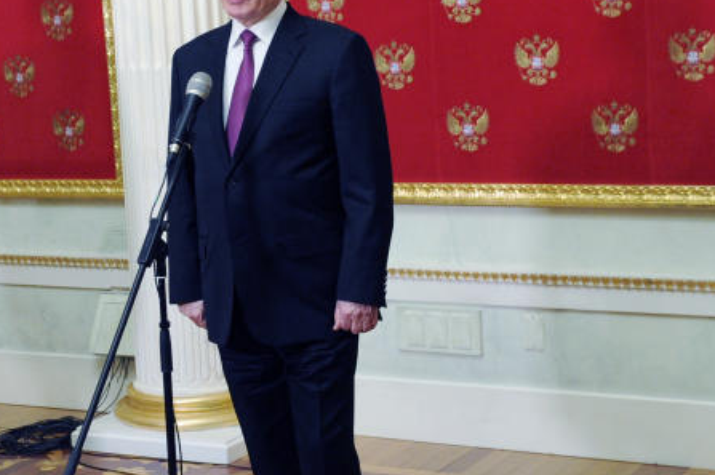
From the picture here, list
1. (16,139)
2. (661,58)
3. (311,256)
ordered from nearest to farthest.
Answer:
(311,256), (661,58), (16,139)

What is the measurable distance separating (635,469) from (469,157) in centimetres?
108

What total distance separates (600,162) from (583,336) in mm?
542

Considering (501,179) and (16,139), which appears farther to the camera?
(16,139)

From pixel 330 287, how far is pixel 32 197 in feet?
9.23

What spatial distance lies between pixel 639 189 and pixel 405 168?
78cm

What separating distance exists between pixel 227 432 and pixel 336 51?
208 cm

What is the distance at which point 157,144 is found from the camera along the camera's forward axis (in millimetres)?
4889

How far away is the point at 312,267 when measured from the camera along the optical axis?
311 cm

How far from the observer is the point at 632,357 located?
4.60 meters

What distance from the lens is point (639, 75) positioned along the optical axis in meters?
4.44

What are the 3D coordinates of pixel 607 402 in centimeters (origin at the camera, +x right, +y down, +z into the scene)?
(76, 50, 463)

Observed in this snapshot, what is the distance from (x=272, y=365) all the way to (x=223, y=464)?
5.34 feet

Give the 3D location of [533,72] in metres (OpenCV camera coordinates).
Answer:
(0.53, -0.49, 4.59)

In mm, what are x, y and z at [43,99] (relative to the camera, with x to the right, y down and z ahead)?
(-1138, -499, 5571)

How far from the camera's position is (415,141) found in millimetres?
4843

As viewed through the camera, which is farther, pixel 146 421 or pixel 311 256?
pixel 146 421

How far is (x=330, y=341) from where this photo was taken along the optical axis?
10.2 ft

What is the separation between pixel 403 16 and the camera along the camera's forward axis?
4785 millimetres

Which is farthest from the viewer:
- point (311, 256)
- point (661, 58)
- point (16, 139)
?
point (16, 139)

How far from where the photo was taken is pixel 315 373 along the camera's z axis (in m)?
3.12

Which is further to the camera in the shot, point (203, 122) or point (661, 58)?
point (661, 58)

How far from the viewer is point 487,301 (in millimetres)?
4804
